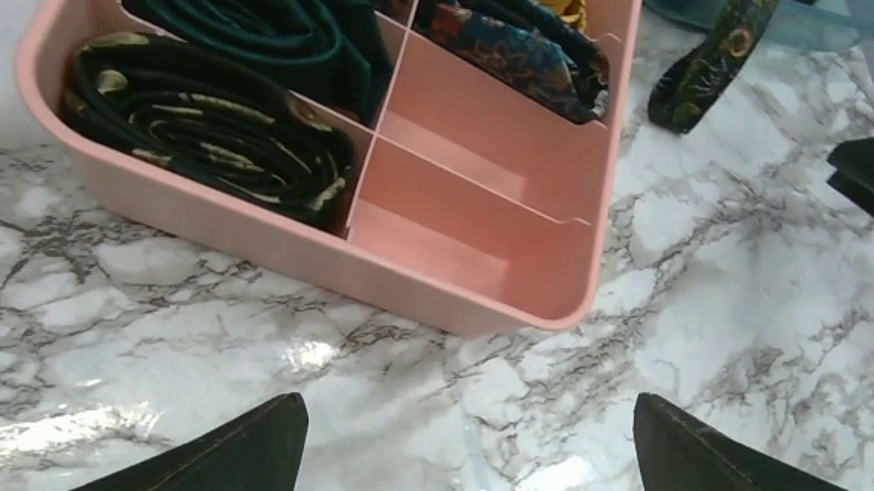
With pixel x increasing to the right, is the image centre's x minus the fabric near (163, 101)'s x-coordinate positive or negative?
positive
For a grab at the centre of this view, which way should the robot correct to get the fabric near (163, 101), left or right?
left
